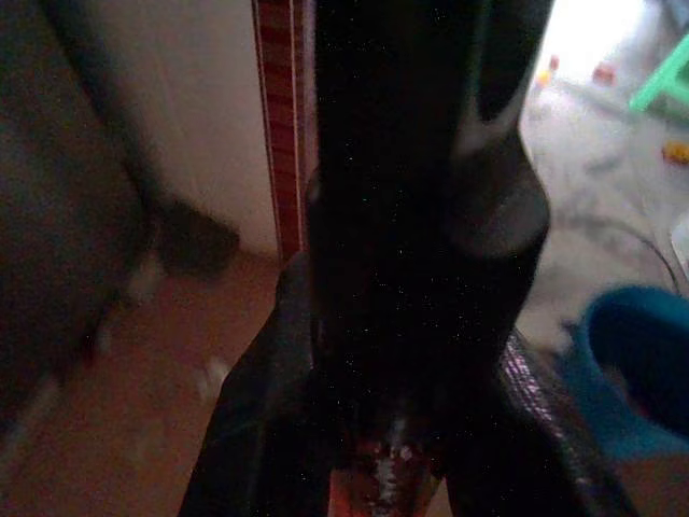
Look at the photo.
Estimate the camera's range to the surface at (168, 399). Roughly is fine. Tell me briefly.
Answer:
Close to 832 mm.
Estimate the camera's range to the surface at (301, 116). Roughly is fine. Tell me briefly.
Answer:
Close to 663 mm.
Estimate the camera's range to the surface at (289, 54). Roughly is fine. Tell me briefly.
Answer:
Close to 587 mm.
Estimate the camera's range to the surface at (289, 59). Roughly is fine. Tell me briefly.
Answer:
Close to 593 mm.
Estimate the camera's range to the surface at (163, 182). Roughly is fine. Tell me briefly.
Answer:
Close to 948 mm.
Estimate the camera's range to the surface at (464, 472). Roughly is fine. Tell me briefly.
Answer:
Close to 66 mm.
Range to the surface at (277, 239)? Roughly is fine. Tell me briefly.
Answer:
About 958 mm.
